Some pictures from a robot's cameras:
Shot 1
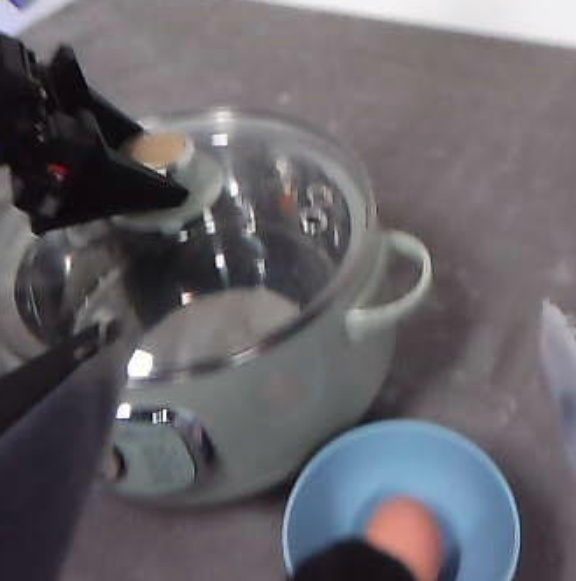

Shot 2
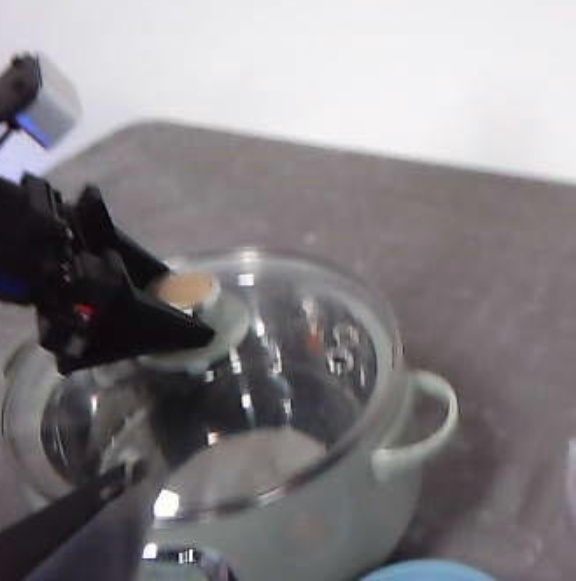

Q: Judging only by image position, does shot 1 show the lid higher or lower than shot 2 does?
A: Higher
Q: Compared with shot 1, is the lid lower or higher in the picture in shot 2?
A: Lower
